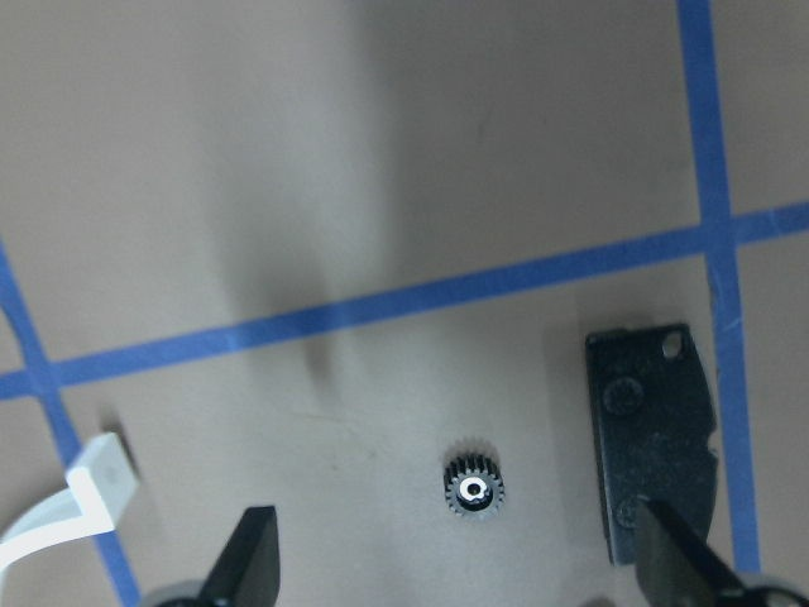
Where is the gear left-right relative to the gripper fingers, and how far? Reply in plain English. The left/right displacement of the gear relative to the tool tip is 0.01 meters to the right.
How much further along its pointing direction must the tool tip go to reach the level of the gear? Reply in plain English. Along where the gripper points, the separation between its tips and the gear is 0.06 meters.
